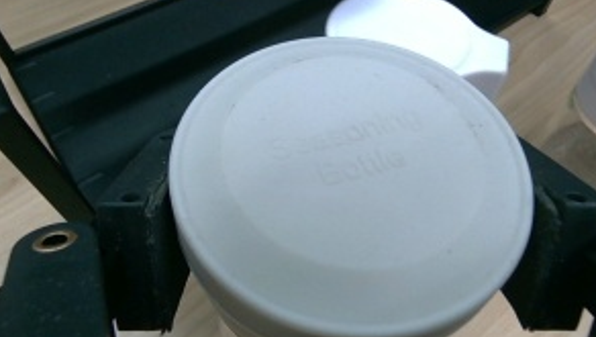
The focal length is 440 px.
**camera to pixel x=482, y=252 distance pls
No need to be exact. Reply in plain English.**
About 7 centimetres.

**please estimate depth for pixel x=272, y=66
No need to be exact. Reply in plain English.**
I'd estimate 9 centimetres.

**Estimate the camera's range to the white embossed lid at x=350, y=184. No need to be exact. Reply in plain English.**
Roughly 7 centimetres.

